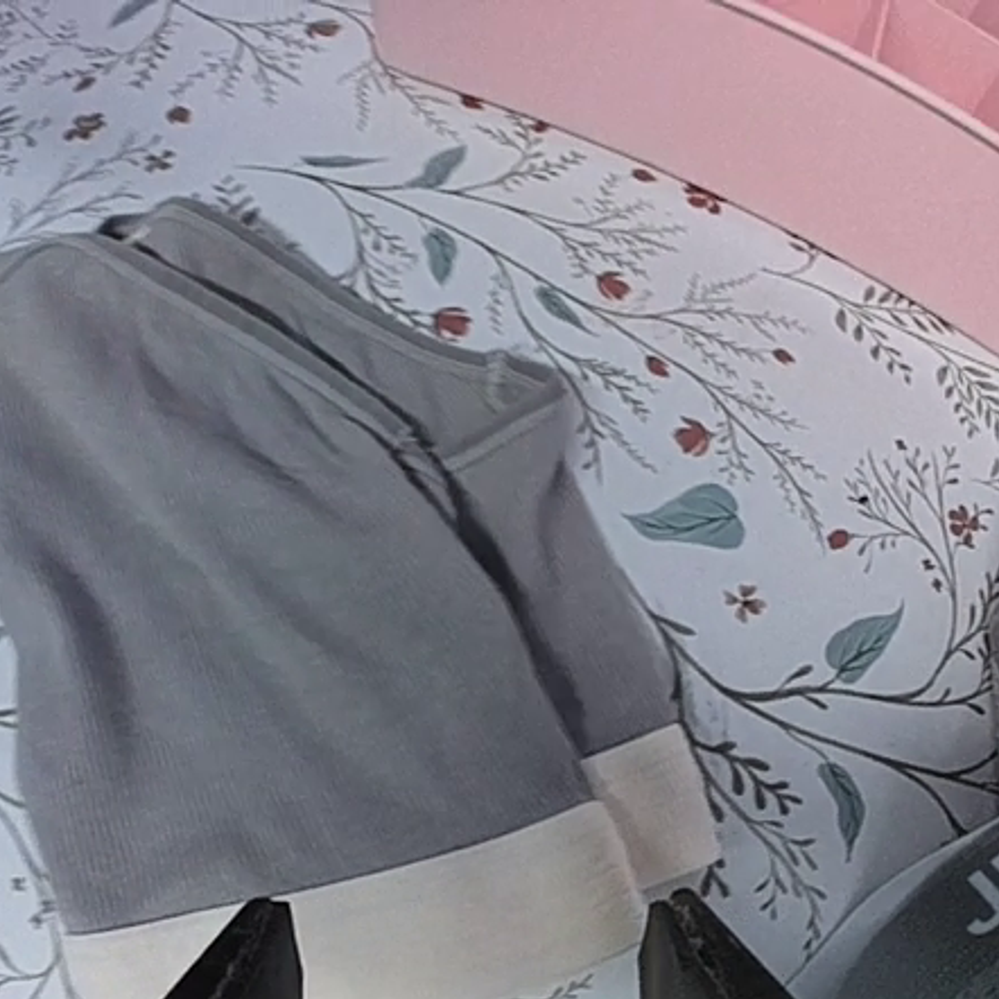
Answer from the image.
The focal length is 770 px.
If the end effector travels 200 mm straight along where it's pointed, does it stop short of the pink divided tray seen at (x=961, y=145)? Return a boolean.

False

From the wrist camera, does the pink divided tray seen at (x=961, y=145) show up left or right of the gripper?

right

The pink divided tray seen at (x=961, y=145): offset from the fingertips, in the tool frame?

Right 142 mm / up 117 mm / forward 136 mm

